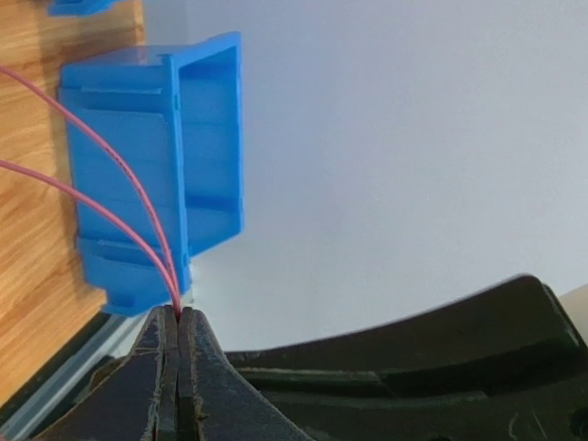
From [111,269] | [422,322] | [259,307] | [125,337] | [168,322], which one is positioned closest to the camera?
[168,322]

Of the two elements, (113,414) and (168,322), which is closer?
(113,414)

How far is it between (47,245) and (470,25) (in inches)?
17.33

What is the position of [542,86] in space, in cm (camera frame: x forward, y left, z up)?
(65.9, -22.6, 12.5)

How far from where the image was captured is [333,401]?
16.4 cm

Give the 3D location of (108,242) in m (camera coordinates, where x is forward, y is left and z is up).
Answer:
(0.568, 0.167, -0.019)

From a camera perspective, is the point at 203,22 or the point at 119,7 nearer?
the point at 119,7

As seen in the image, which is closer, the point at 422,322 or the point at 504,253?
the point at 422,322

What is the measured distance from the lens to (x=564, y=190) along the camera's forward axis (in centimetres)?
69.1

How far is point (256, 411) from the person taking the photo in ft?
0.28

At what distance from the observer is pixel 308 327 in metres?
0.83

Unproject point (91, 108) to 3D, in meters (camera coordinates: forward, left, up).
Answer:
(0.525, 0.168, 0.093)

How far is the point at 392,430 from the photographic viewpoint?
6.35 inches

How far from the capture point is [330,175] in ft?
2.46

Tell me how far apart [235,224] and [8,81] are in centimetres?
28.6

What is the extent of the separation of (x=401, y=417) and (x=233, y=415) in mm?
89

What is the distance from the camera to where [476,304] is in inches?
7.46

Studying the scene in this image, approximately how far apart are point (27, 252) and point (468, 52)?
450mm

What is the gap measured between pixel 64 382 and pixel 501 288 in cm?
49.7

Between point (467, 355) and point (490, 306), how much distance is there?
18mm

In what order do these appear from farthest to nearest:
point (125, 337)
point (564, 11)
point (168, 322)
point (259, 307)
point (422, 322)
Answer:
point (259, 307), point (125, 337), point (564, 11), point (422, 322), point (168, 322)

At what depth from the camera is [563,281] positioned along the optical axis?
0.73 metres

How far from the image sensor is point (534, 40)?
0.65 m
